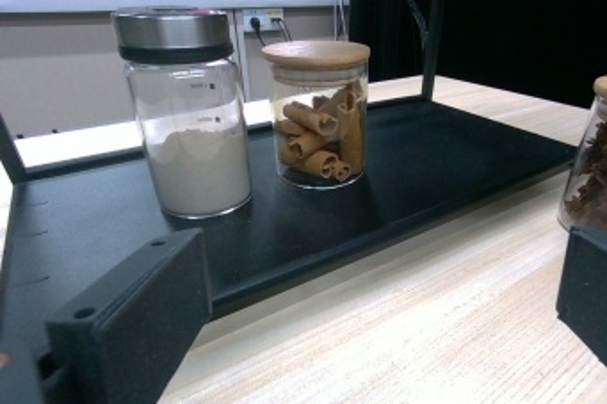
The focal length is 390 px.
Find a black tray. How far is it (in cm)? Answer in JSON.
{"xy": [451, 159], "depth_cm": 32.4}
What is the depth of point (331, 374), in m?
0.148
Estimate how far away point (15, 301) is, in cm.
17.5
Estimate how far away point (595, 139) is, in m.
0.221
